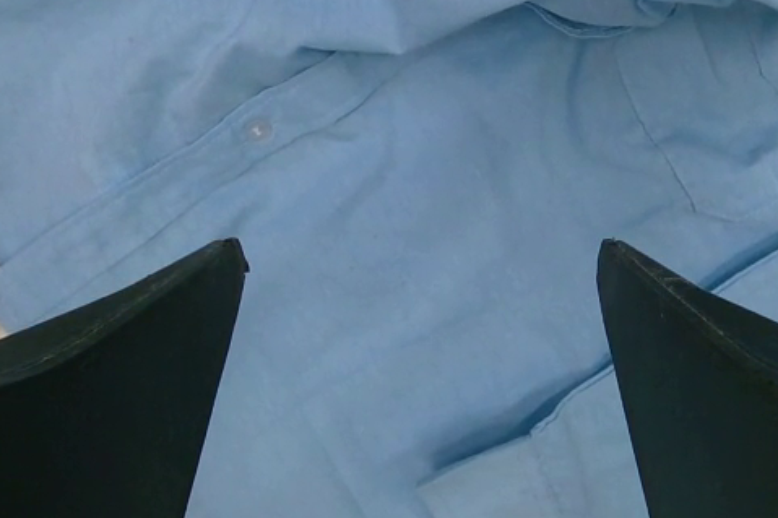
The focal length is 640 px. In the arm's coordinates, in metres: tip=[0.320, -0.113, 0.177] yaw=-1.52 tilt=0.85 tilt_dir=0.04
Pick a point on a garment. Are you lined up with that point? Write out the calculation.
Garment: pixel (652, 17)
Spot straight below the gripper: (431, 207)
Gap right in the picture ≈ 0.091 m
Gap up in the picture ≈ 0.080 m
Picture right, in the arm's axes = (cos(yaw), sin(yaw)) = (cos(-1.52), sin(-1.52)) = (0.051, -0.999)
Picture up, in the arm's axes = (-sin(yaw), cos(yaw)) = (0.999, 0.051)
Move = gap right × picture right + gap up × picture up = 0.091 × (0.051, -0.999) + 0.080 × (0.999, 0.051) = (0.085, -0.087) m
Target = tip + move = (0.320, -0.113) + (0.085, -0.087) = (0.405, -0.200) m
Length of the move = √(0.085² + (-0.087)²) = 0.122 m
Lined up (within 0.02 m)? 0.122 ≥ 0.02, so no
